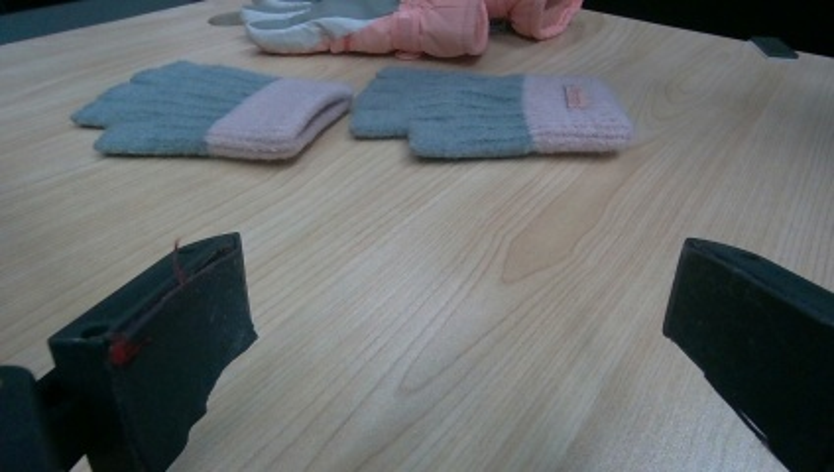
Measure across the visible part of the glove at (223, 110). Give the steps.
Physical span ≈ 16.0 cm
Opposite edges: (85, 106), (343, 114)
Apparent span = sqrt((343 - 85)^2 + (114 - 106)^2) = 258 px
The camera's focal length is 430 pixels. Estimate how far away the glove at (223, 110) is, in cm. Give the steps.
Distance = focal length * physical span / apparent span = 430 * 16.0 / 258 = 26.7 cm
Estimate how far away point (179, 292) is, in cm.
6.7
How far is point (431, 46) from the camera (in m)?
0.315
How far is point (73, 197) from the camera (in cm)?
20.6
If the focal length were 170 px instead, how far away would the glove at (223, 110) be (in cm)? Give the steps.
Distance = focal length * physical span / apparent span = 170 * 16.0 / 258 = 10.5 cm
